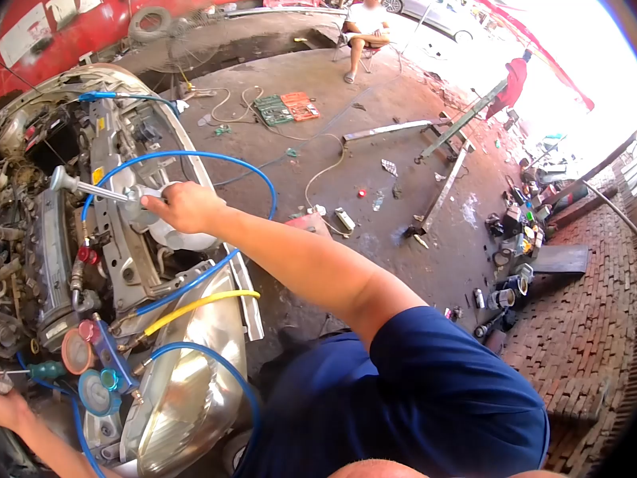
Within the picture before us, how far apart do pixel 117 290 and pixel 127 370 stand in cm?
15.6

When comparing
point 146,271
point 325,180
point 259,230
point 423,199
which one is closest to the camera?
point 259,230

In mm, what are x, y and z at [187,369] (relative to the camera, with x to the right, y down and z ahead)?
(-218, 226, 330)

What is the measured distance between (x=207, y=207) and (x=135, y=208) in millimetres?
154

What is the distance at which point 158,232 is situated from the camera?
432 millimetres

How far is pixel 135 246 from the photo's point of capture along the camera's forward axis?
0.40 metres

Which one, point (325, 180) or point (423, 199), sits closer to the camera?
point (325, 180)

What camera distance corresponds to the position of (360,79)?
2.45m

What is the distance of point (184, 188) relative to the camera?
1.141 ft

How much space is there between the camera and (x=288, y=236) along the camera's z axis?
1.088ft

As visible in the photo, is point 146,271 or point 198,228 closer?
point 198,228

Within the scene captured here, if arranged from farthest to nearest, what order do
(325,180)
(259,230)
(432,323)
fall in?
1. (325,180)
2. (259,230)
3. (432,323)

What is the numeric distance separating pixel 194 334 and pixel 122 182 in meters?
0.43

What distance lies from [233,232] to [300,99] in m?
2.19

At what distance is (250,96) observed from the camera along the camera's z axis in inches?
79.48

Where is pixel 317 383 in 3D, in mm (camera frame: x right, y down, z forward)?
(3, 233, 348)

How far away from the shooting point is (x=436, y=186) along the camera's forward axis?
2189 millimetres

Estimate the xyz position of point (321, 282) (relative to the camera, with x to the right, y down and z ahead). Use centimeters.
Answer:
(0.4, 5.7, 31.7)

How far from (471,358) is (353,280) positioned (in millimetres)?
175

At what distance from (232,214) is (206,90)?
2394mm

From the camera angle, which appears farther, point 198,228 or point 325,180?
point 325,180

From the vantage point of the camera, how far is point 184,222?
1.098 feet

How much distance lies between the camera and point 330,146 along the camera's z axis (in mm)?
1897
